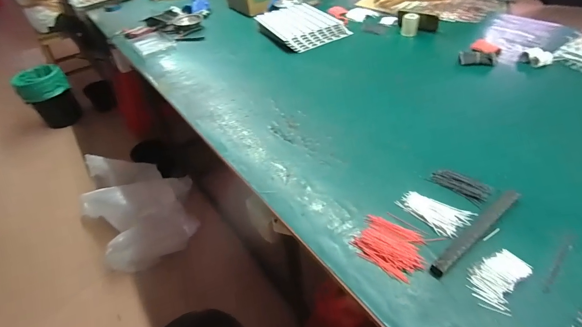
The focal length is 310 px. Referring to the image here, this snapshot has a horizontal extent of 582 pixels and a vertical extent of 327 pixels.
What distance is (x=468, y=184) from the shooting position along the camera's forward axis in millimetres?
605

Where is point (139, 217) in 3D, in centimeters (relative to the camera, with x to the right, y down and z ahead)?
(-68.2, 24.2, 136.3)

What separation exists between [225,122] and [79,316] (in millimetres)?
1000

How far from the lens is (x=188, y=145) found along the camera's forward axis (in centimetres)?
166.3

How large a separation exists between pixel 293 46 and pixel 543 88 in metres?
0.784

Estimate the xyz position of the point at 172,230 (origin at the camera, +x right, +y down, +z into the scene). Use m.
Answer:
(-0.549, 0.309, 1.397)

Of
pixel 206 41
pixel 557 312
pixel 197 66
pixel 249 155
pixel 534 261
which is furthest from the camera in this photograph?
pixel 206 41

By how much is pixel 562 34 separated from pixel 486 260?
0.939m

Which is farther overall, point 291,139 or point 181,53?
point 181,53

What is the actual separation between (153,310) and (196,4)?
1.488 meters

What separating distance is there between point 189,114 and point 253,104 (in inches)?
7.34

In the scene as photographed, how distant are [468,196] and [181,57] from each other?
1.082 meters

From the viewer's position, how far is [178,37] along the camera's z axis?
4.305 feet

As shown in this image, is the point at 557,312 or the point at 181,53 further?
the point at 181,53

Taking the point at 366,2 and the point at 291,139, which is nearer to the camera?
the point at 291,139

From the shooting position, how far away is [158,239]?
138.2 centimetres

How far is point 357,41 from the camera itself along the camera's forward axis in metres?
1.182

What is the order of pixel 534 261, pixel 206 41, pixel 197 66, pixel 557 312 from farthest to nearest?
1. pixel 206 41
2. pixel 197 66
3. pixel 534 261
4. pixel 557 312

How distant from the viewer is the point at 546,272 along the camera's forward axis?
48.3cm

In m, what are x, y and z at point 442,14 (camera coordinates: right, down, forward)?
(0.588, -0.581, 1.215)

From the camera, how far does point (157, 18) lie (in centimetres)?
138.9

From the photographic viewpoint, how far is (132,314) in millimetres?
1253

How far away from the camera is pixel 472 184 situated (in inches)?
23.64
